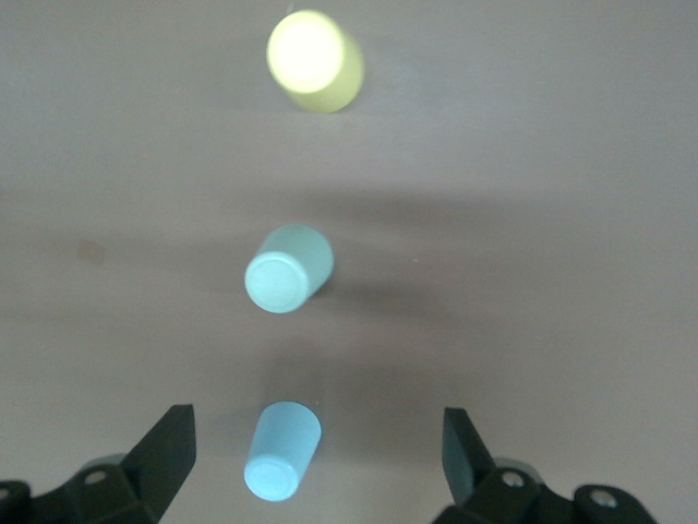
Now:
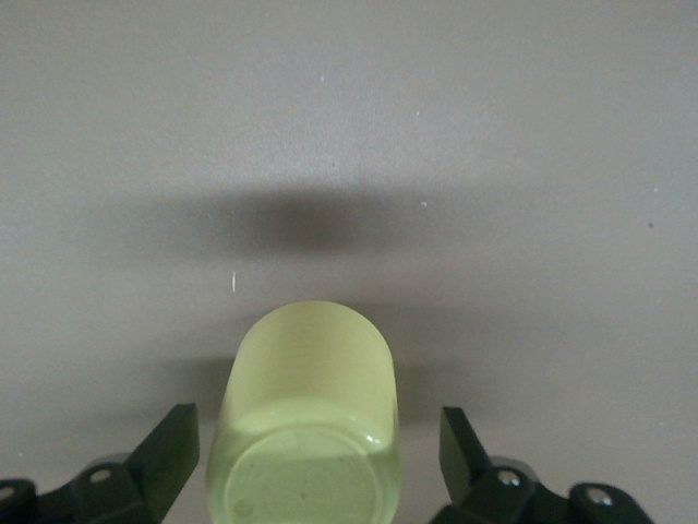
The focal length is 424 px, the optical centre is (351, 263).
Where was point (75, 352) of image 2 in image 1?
[207, 37]
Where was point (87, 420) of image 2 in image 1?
[208, 75]
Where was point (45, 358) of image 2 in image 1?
[193, 38]
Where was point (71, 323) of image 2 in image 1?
[207, 21]
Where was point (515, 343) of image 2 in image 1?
[426, 63]
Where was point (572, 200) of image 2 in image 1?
out of view
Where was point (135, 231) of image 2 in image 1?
out of view
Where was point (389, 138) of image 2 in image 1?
out of view
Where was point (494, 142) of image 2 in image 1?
out of view
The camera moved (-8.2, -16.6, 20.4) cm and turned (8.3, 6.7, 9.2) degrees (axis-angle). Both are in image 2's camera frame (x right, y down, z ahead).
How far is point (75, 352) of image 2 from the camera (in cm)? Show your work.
Same point in image 1: (207, 37)
Lens distortion: small
With the camera's turn undone = (207, 37) rotated by (-8.3, -6.7, -9.2) degrees = (130, 130)
Shift in y = 130 − 352 = -222 px
Pixels from centre = 130 − 263 = -133 px
Depth = (focal length × move down − pixels from centre × move ahead) / shift = (424 × (-16.6) − (-133) × 20.4) / (-222) = (-7038.4 − (-2713.2)) / (-222) = -4325.2 / (-222) = 19.5 cm
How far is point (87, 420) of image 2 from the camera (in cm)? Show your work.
Same point in image 1: (208, 75)
Lens distortion: small
With the camera's turn undone = (208, 75) rotated by (-8.3, -6.7, -9.2) degrees = (135, 166)
Shift in y = 166 − 420 = -254 px
Pixels from centre = 166 − 263 = -97 px
Depth = (focal length × move down − pixels from centre × move ahead) / shift = (424 × (-16.6) − (-97) × 20.4) / (-254) = (-7038.4 − (-1978.8)) / (-254) = -5059.6 / (-254) = 19.9 cm
